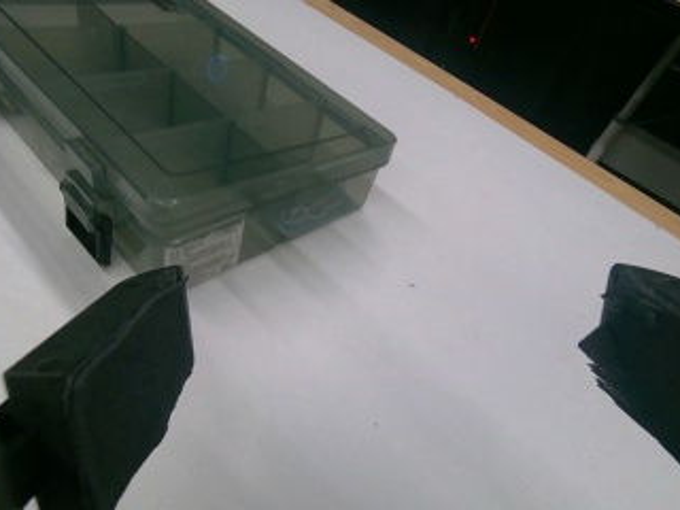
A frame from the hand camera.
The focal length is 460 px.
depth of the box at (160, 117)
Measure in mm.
Looks like 244 mm.
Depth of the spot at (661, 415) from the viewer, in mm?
74 mm, roughly.
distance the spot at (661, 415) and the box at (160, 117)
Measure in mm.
Roughly 245 mm in a straight line.
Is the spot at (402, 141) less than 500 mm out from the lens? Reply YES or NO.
YES
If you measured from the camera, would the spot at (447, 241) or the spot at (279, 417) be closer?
It looks like the spot at (279, 417) is nearer.
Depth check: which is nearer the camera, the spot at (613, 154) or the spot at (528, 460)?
It's the spot at (528, 460).
